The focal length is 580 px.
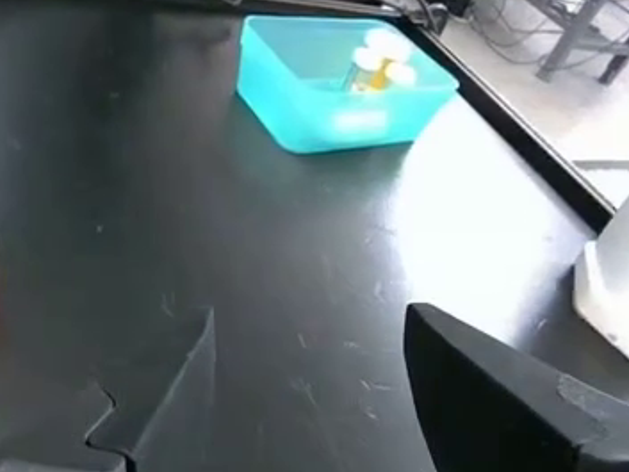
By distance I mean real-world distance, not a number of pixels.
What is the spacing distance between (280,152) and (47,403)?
29.2 centimetres

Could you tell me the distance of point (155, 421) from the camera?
64 mm

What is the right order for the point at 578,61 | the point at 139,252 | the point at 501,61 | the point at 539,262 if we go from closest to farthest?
the point at 139,252 < the point at 539,262 < the point at 501,61 < the point at 578,61

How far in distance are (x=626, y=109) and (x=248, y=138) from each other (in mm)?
3344

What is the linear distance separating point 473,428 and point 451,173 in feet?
1.676

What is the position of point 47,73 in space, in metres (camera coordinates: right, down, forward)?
(-0.224, -0.136, 0.471)

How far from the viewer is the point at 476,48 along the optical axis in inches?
127.60

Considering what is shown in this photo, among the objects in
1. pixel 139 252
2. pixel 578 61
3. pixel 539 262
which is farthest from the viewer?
pixel 578 61

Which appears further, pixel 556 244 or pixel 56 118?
pixel 556 244

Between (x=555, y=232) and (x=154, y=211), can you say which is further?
(x=555, y=232)

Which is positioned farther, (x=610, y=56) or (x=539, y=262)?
(x=610, y=56)

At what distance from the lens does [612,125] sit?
3058 mm

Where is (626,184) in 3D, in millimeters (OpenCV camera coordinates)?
(1341, -224, 2619)

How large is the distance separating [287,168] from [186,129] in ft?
0.298

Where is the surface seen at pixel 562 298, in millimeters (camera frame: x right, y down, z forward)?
(198, 50, 486)

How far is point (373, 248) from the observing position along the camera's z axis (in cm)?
45.2

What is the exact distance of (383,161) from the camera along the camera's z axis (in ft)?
1.801

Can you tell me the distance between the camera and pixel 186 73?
21.45 inches

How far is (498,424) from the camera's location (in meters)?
0.076

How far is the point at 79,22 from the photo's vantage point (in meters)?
0.548

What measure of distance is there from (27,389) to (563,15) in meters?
3.652

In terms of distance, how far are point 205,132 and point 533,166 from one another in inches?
14.22

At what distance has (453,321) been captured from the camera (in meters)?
0.099
